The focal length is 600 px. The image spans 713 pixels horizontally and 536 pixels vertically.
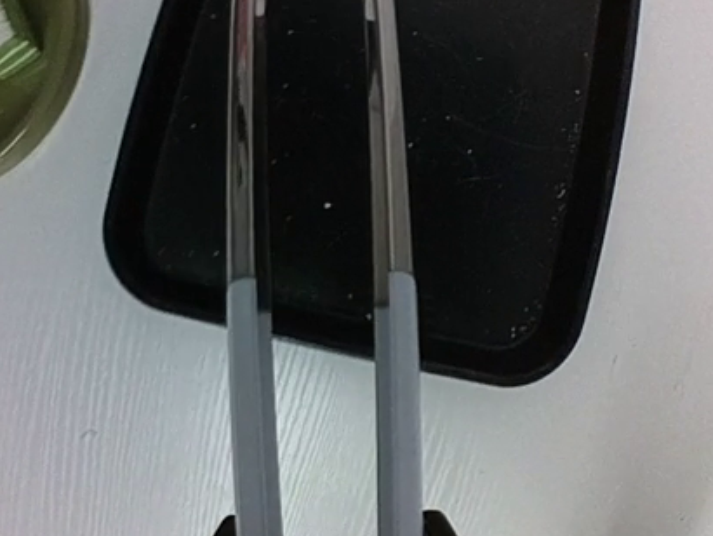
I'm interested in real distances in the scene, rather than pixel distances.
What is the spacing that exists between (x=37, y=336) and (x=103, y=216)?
0.273 feet

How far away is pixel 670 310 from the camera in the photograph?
0.32m

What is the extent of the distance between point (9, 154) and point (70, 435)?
6.04 inches

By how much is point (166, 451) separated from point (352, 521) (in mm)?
107

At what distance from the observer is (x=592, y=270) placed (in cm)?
28.7

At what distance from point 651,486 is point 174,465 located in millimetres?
283

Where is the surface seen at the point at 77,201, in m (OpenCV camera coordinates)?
(-0.144, -0.033, 0.284)

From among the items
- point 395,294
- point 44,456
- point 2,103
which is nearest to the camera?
point 395,294

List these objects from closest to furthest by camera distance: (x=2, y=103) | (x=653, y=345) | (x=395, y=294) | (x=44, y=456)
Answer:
(x=395, y=294)
(x=2, y=103)
(x=44, y=456)
(x=653, y=345)

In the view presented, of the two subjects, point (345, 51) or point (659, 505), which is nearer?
point (345, 51)

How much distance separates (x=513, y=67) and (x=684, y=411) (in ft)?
0.76

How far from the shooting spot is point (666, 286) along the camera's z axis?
31.8 centimetres

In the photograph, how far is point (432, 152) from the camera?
0.979 feet

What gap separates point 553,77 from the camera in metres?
0.30

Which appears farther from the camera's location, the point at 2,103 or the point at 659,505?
the point at 659,505

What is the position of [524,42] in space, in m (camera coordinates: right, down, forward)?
(0.092, -0.121, 0.299)

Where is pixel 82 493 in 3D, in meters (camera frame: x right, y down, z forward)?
(-0.152, 0.128, 0.295)

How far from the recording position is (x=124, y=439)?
0.968 feet

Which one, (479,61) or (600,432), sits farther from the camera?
(600,432)

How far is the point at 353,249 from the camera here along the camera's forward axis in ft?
0.98

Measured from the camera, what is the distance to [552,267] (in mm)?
308

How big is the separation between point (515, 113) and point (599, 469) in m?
0.21

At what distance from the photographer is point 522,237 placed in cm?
30.6
